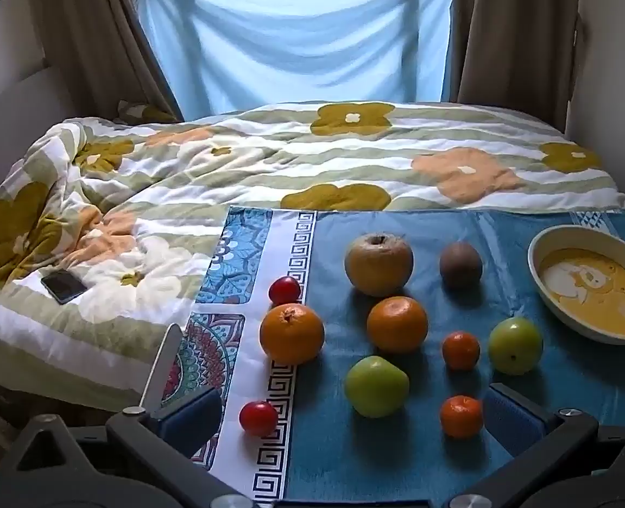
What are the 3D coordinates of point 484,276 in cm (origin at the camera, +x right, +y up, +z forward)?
(20.0, -2.4, 44.3)

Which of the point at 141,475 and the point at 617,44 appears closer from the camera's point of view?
the point at 141,475

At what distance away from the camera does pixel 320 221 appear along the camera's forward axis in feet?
1.82

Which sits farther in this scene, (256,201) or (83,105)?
(83,105)

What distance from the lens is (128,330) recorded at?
0.67 m

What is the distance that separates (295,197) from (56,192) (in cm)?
64.8

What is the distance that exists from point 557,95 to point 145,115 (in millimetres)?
1717

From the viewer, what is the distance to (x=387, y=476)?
27.9 centimetres

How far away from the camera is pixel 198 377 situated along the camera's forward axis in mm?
371

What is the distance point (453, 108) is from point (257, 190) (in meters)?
0.76

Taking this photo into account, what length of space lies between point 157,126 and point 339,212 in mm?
1102

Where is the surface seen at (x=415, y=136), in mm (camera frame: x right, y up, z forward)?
(304, 361, 1167)

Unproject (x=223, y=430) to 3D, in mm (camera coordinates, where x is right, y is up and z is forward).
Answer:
(-80, -151, 324)

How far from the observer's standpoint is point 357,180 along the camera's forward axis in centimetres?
98.3

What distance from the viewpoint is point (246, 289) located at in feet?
1.51

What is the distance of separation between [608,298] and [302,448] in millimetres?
387

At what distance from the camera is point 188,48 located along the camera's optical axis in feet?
5.01

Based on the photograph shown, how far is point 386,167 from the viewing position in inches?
40.14

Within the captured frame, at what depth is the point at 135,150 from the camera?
3.932 feet

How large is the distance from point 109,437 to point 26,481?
1.12 inches

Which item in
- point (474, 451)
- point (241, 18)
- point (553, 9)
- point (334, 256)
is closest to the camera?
point (474, 451)

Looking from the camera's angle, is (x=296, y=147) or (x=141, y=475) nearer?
(x=141, y=475)

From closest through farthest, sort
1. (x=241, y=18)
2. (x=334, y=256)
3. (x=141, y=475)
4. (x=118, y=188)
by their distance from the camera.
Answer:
(x=141, y=475)
(x=334, y=256)
(x=118, y=188)
(x=241, y=18)
